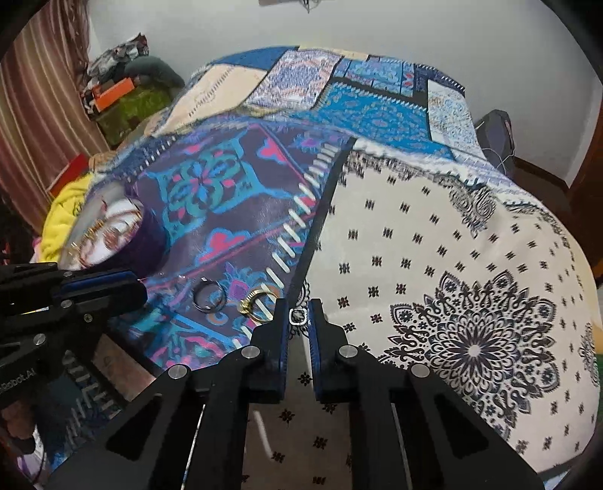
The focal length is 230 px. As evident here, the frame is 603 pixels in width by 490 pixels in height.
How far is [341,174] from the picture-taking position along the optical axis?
0.521 feet

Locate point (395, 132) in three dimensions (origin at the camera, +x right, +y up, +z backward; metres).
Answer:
(0.157, 0.188, -0.335)

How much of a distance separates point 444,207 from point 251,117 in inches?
9.09

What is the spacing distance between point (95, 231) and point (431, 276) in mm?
252

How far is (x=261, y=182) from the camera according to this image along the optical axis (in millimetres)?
164

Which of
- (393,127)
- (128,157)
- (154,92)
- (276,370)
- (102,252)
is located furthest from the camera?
(154,92)

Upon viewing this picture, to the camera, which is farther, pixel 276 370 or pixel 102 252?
pixel 102 252

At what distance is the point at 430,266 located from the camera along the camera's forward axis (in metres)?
0.129

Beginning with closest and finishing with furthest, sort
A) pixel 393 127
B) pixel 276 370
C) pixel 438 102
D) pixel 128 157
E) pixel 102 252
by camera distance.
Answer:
pixel 276 370, pixel 102 252, pixel 128 157, pixel 393 127, pixel 438 102

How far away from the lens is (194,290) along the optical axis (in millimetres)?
140

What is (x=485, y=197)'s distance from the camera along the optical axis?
5.64 inches

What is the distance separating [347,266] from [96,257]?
0.177 meters

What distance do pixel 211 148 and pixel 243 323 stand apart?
165 mm

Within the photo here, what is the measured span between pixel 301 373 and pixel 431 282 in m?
0.091

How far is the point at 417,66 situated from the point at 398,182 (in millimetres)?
567

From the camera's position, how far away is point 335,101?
0.412 meters

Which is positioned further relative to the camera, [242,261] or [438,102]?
[438,102]

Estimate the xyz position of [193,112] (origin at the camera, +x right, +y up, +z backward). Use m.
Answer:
(-0.243, 0.306, -0.430)

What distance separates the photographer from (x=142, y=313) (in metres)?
0.128

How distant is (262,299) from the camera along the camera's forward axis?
0.449ft

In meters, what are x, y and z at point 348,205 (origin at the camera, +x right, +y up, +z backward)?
(0.031, 0.026, -0.151)

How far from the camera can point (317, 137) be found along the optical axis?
200 mm

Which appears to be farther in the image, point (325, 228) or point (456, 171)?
point (456, 171)
